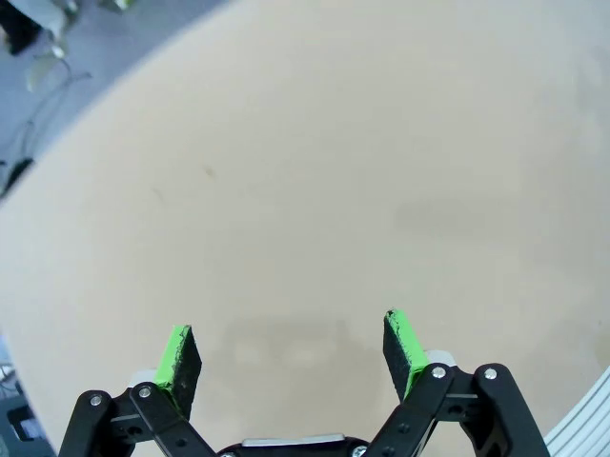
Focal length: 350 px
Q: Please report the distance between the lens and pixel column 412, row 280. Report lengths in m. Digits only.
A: 0.275
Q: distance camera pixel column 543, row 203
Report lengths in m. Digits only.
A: 0.270
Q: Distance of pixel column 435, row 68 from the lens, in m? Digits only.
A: 0.305
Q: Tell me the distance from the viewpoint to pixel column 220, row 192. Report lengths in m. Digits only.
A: 0.311
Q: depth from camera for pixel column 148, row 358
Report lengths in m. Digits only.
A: 0.292
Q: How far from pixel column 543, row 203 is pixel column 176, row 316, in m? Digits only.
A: 0.359
